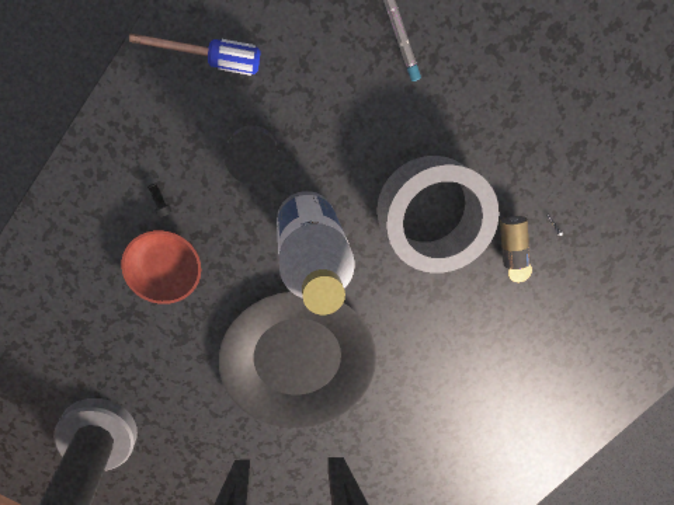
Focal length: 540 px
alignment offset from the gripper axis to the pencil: 10.9 cm right, then 11.5 cm up
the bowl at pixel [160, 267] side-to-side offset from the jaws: 12.7 cm left
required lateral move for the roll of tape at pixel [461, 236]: Right
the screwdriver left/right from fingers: 5.8 cm left
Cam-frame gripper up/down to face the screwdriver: Up
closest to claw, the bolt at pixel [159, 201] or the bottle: The bottle
